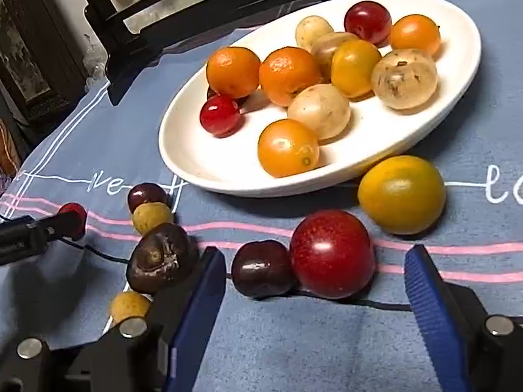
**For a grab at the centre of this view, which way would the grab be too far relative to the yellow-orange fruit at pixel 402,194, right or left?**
left

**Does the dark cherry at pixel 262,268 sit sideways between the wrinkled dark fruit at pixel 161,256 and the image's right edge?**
yes

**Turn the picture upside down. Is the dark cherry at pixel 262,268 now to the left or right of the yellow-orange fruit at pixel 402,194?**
right

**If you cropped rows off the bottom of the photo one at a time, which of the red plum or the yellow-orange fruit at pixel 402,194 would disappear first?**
the red plum

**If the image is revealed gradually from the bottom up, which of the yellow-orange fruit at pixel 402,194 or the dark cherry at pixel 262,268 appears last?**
the yellow-orange fruit

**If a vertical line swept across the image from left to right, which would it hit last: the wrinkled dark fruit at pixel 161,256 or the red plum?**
the red plum

